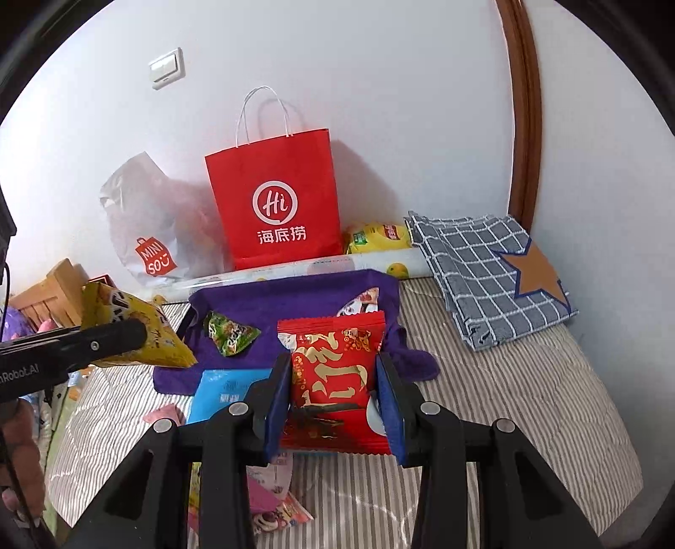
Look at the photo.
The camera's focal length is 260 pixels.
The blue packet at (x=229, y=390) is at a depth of 242 mm.
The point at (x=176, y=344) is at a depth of 151 mm.
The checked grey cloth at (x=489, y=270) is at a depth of 405 mm.
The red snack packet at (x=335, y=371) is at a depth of 106 mm.
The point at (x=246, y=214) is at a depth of 452 mm.
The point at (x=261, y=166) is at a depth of 396 mm.
